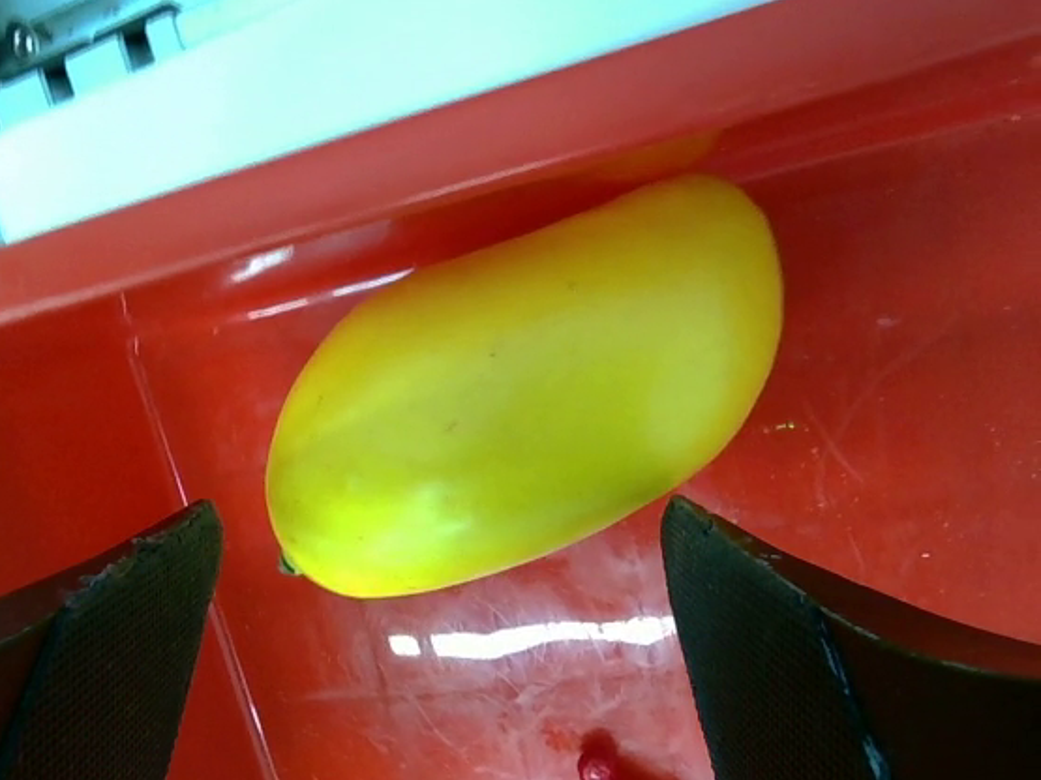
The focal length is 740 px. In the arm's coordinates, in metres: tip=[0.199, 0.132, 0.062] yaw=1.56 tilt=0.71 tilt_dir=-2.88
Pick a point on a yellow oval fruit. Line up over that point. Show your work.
Yellow oval fruit: pixel (533, 387)
Spot straight below the gripper: (429, 506)
Error right in the image ~ 0.022 m
Error up in the image ~ 0.027 m
Image right, in the arm's axes = (cos(yaw), sin(yaw)) = (cos(1.56), sin(1.56)) = (0.011, 1.000)
Image up, in the arm's axes = (-sin(yaw), cos(yaw)) = (-1.000, 0.011)
Move = error right * image right + error up * image up = 0.022 * (0.011, 1.000) + 0.027 * (-1.000, 0.011) = (-0.027, 0.022) m
New position = tip + move = (0.199, 0.132) + (-0.027, 0.022) = (0.172, 0.154) m
Distance to move = sqrt((-0.027)**2 + 0.022**2) = 0.035 m
Lined up already (within 0.02 m)? 0.035 >= 0.02, so no
